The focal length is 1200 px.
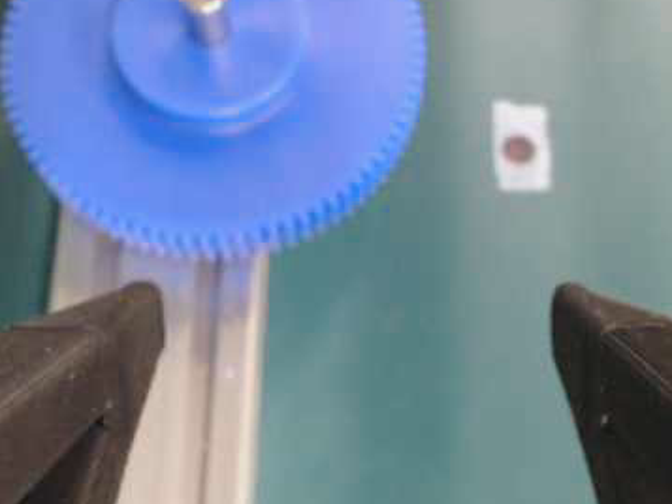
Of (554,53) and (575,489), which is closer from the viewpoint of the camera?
(575,489)

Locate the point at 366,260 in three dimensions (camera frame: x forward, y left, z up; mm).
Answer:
(377, -9, -3)

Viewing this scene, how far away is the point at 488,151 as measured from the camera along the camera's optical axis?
39.0 centimetres

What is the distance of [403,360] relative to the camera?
14.38 inches

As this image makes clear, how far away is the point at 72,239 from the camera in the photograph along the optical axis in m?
0.375

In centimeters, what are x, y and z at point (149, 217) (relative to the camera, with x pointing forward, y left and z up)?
(33.1, 5.1, 1.0)

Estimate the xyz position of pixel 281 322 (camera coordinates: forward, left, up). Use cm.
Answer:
(37.0, 1.7, -2.2)

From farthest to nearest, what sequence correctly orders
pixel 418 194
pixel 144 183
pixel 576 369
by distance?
pixel 418 194
pixel 144 183
pixel 576 369

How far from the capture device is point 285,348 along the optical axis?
0.367 m

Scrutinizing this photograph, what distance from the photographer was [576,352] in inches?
5.98

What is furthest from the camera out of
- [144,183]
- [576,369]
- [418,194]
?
[418,194]

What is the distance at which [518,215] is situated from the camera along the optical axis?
382mm

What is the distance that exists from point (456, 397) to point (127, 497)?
0.101m

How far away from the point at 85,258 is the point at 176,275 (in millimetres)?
29

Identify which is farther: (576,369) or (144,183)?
(144,183)

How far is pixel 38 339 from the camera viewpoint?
132 millimetres

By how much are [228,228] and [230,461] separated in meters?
0.069

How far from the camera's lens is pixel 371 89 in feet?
1.121

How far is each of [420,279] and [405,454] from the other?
56 millimetres

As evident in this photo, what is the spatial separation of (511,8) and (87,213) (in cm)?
16.7

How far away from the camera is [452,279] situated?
1.228 feet

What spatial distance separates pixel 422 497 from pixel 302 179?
100 millimetres
